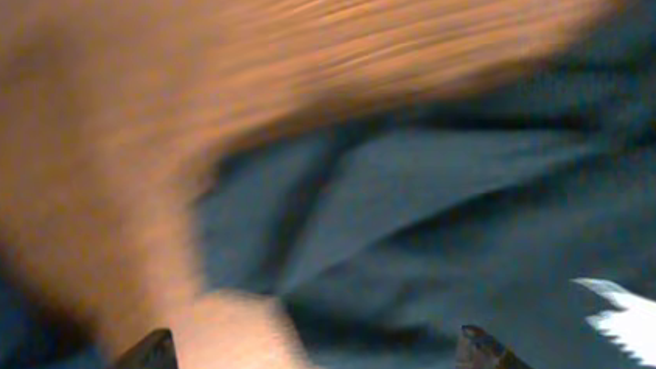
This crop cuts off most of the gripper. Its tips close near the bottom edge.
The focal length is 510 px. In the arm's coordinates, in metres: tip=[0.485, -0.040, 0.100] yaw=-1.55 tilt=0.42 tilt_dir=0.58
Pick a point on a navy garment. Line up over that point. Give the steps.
Navy garment: pixel (420, 221)
Spot straight below the gripper: (380, 235)
Gap right in the image ≈ 0.016 m
Gap up in the image ≈ 0.006 m
Image right, in the arm's axes = (cos(yaw), sin(yaw)) = (cos(-1.55), sin(-1.55)) = (0.021, -1.000)
Image up, in the arm's axes = (-sin(yaw), cos(yaw)) = (1.000, 0.021)
Move = gap right × image right + gap up × image up = 0.016 × (0.021, -1.000) + 0.006 × (1.000, 0.021) = (0.006, -0.016) m
Goal = tip + move = (0.485, -0.040) + (0.006, -0.016) = (0.491, -0.056) m
Distance to move = √(0.006² + (-0.016)²) = 0.017 m
Lined up already (within 0.02 m)? 0.017 < 0.02, so yes
